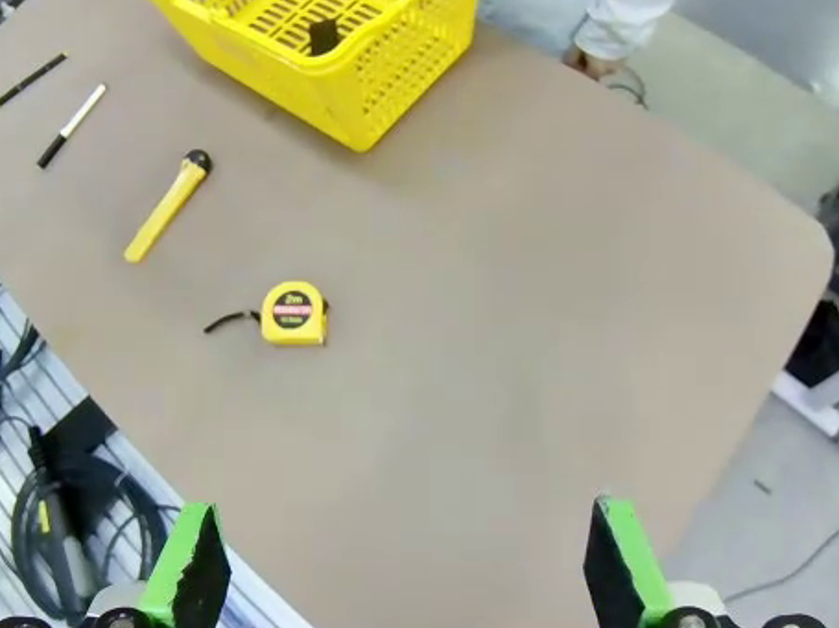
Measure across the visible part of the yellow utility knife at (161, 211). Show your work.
True size ≈ 14.3 cm
Edge pixels: (127, 258), (205, 153)
Apparent size = √((205 - 127)² + (258 - 153)²) = 131 px
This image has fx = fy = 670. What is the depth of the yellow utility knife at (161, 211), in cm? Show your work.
Depth = focal length · true size / apparent size = 670 · 14.3 / 131 = 73.1 cm
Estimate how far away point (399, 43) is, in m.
0.566
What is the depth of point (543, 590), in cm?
51.4
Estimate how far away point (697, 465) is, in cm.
52.7
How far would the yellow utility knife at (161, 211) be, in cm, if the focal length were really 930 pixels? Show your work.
Depth = focal length · true size / apparent size = 930 · 14.3 / 131 = 101.5 cm
